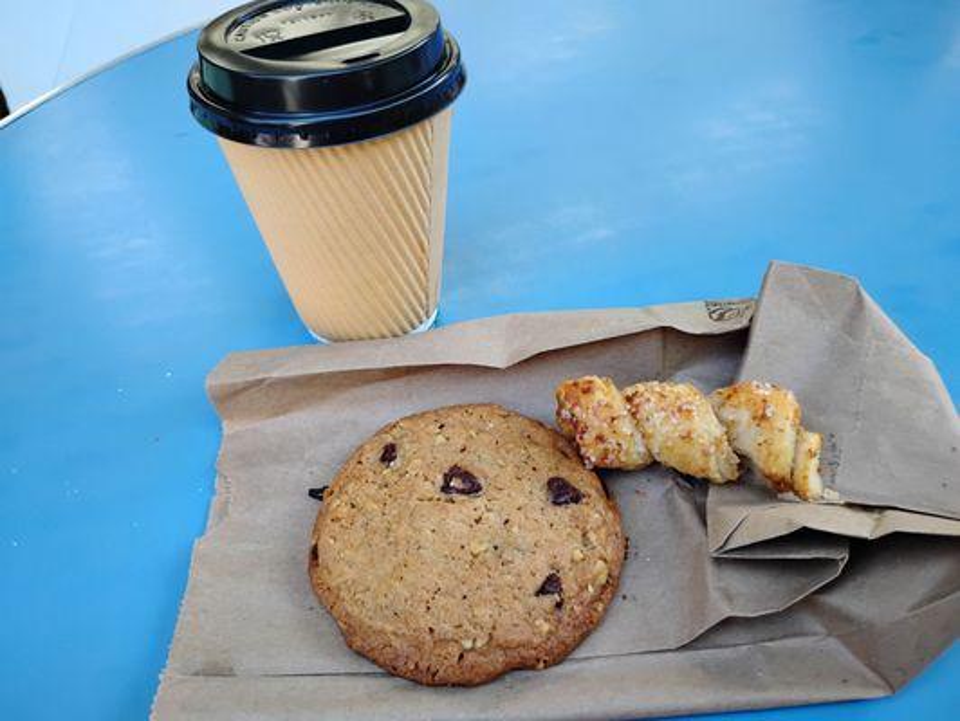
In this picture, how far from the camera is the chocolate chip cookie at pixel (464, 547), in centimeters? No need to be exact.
Close to 41 centimeters.
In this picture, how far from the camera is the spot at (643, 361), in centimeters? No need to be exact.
Close to 47 centimeters.
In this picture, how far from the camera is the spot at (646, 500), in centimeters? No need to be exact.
Close to 44 centimeters.
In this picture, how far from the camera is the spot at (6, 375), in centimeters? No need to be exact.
Close to 52 centimeters.
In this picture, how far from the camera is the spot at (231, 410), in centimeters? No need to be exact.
Close to 47 centimeters.
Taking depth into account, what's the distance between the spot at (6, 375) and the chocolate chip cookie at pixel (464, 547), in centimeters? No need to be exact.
Roughly 22 centimeters in a straight line.
